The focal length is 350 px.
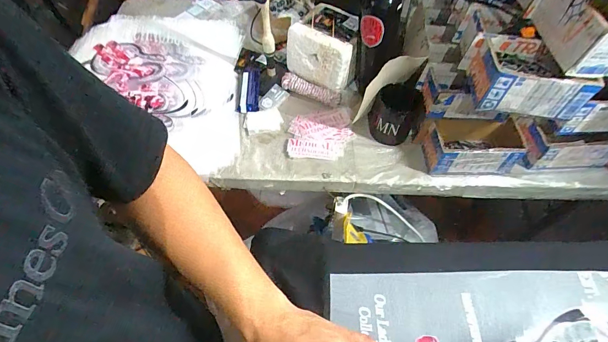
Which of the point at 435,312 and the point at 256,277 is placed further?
the point at 435,312

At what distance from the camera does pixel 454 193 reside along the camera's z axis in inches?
26.96

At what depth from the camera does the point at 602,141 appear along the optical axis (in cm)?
64.7

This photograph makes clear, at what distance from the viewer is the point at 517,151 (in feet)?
2.033

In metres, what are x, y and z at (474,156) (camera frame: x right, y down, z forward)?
(0.304, -0.027, 0.627)

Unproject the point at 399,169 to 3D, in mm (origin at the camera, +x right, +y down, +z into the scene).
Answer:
(188, -2, 694)

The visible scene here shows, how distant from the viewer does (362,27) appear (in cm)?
68.7

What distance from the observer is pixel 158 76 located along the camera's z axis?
2.685 feet

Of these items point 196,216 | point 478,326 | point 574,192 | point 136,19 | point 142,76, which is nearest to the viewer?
point 196,216

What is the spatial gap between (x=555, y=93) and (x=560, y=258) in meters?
0.236

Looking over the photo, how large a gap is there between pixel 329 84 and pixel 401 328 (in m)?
0.545

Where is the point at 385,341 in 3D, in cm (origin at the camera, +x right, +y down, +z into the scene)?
(9.0, 18.9, 38.8)

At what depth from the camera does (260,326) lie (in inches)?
13.29

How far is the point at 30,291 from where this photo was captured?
0.531ft

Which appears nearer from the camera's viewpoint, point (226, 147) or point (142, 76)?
point (226, 147)

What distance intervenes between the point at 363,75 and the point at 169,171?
570mm

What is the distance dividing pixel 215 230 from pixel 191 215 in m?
0.027

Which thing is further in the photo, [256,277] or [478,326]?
[478,326]

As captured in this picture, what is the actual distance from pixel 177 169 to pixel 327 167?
1.244 ft

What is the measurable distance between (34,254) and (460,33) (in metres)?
0.699

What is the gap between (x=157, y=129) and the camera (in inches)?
13.71

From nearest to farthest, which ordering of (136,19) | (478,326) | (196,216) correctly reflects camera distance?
1. (196,216)
2. (478,326)
3. (136,19)

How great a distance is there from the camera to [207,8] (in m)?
1.000
